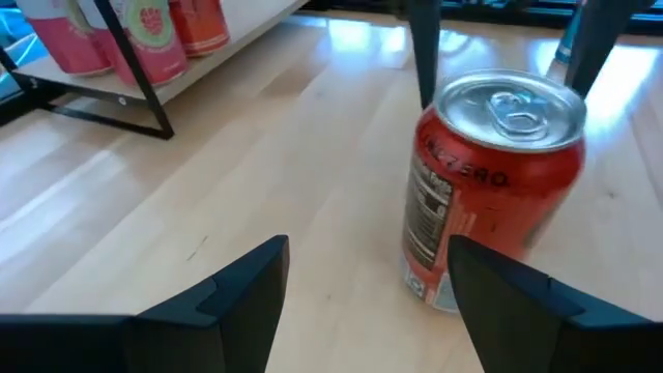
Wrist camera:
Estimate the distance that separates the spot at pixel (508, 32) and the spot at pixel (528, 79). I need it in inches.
Roughly 16.7 inches.

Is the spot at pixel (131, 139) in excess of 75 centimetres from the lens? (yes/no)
No.

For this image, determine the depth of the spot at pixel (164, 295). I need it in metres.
Roughly 0.212 metres.

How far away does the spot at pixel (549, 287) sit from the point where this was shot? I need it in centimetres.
Roughly 6.9 centimetres.

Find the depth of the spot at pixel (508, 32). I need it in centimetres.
Roughly 47.9 centimetres.

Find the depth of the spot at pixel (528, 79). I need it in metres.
Roughly 0.137 metres.

